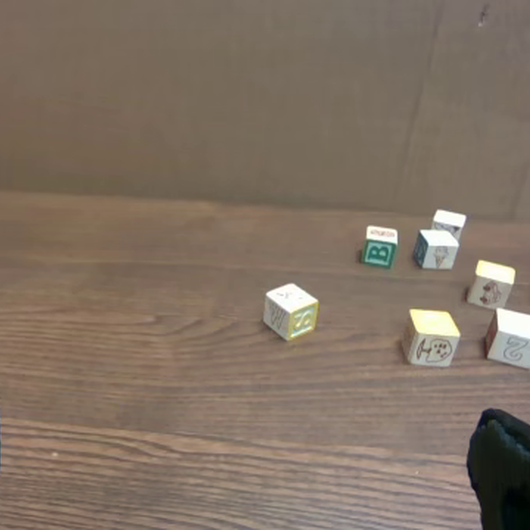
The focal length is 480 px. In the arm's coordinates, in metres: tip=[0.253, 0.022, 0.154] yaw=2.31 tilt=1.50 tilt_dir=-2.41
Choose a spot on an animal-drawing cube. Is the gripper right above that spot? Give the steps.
Animal-drawing cube: at (430, 336)
Spot straight below the gripper: below the picture
Gap right in the picture ≈ 0.164 m
Gap up in the picture ≈ 0.211 m
Picture right, in the arm's axes = (cos(yaw), sin(yaw)) = (cos(2.31), sin(2.31)) = (-0.674, 0.739)
Picture up, in the arm's axes = (-sin(yaw), cos(yaw)) = (-0.739, -0.674)
Move = gap right · picture right + gap up · picture up = 0.164 · (-0.674, 0.739) + 0.211 · (-0.739, -0.674) = (-0.266, -0.021) m
Target = tip + move = (0.253, 0.022) + (-0.266, -0.021) = (-0.013, 0.001) m
Distance to move = √((-0.266)² + (-0.021)²) = 0.267 m
Lined up (within 0.02 m)? 0.267 ≥ 0.02, so no
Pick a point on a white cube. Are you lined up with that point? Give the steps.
White cube: at (290, 315)
Spot straight below the gripper: below the picture
Gap right in the picture ≈ 0.064 m
Gap up in the picture ≈ 0.237 m
Picture right, in the arm's axes = (cos(yaw), sin(yaw)) = (cos(2.31), sin(2.31)) = (-0.674, 0.739)
Picture up, in the arm's axes = (-sin(yaw), cos(yaw)) = (-0.739, -0.674)
Move = gap right · picture right + gap up · picture up = 0.064 · (-0.674, 0.739) + 0.237 · (-0.739, -0.674) = (-0.218, -0.112) m
Target = tip + move = (0.253, 0.022) + (-0.218, -0.112) = (0.035, -0.090) m
Distance to move = √((-0.218)² + (-0.112)²) = 0.245 m
Lined up (within 0.02 m)? 0.245 ≥ 0.02, so no
